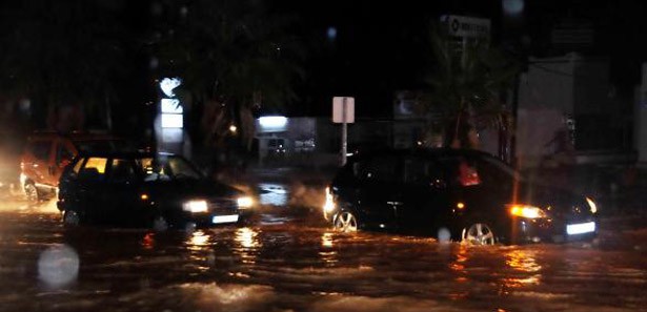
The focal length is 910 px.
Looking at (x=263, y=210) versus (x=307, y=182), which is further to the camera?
(x=307, y=182)

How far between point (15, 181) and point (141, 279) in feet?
48.0

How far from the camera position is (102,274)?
10.6 metres

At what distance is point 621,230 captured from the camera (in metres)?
15.0

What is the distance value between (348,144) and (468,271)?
1167 inches

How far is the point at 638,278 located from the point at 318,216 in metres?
8.55

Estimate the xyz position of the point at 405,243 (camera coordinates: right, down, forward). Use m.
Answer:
(1.20, 1.27, 13.26)

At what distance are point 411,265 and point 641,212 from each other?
8.05 meters

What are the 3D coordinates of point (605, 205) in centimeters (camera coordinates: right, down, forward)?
(574, 101, 1853)

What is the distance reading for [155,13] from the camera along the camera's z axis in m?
33.7

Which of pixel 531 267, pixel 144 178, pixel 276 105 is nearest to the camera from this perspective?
pixel 531 267

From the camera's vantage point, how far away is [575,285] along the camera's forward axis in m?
9.76

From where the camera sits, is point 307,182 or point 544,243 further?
point 307,182

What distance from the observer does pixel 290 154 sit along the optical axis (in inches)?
1555

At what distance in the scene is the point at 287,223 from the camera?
16734 mm

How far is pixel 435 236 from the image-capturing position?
13266mm

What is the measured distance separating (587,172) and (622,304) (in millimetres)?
18456

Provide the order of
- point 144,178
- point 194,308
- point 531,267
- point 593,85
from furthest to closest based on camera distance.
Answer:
point 593,85 > point 144,178 > point 531,267 > point 194,308

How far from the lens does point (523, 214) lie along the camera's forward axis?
40.0 feet

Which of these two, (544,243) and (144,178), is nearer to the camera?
(544,243)

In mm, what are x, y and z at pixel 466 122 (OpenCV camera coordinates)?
(3306, -778, 21031)

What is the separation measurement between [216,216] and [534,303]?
284 inches

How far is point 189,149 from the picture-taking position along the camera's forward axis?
96.1ft
